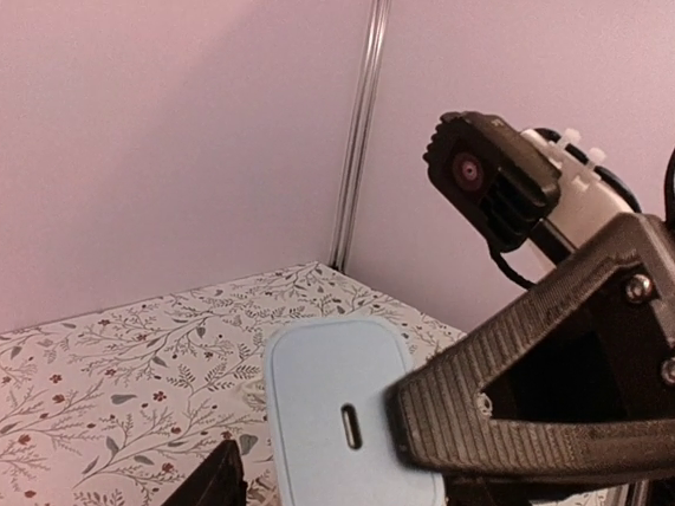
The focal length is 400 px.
> For this image, determine the depth of pixel (620, 289).
0.077 m
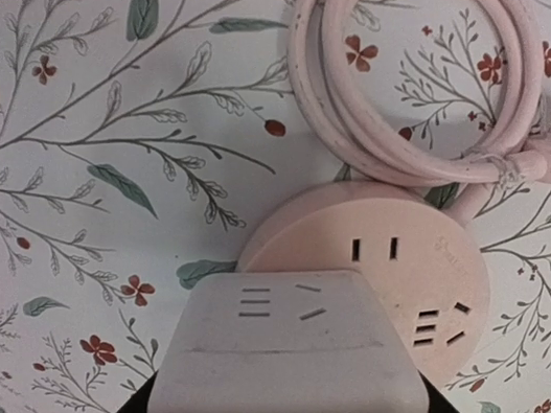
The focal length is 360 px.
> For this image, determine the depth of pixel (133, 72).
0.123 m
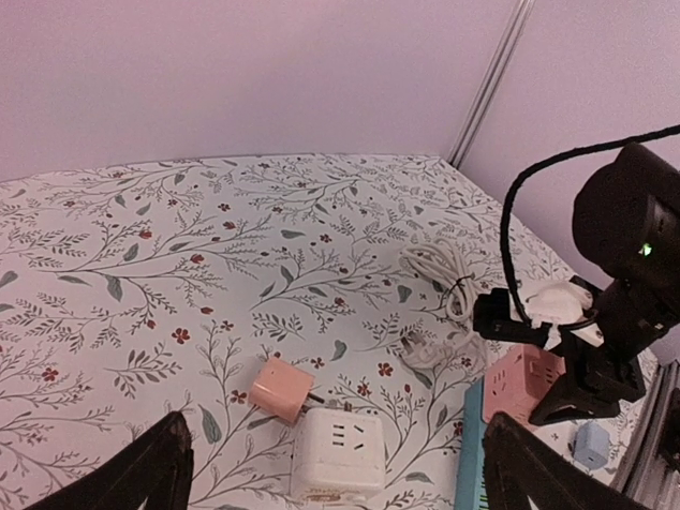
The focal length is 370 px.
> For this image, determine the depth of pixel (272, 469).
0.243 m
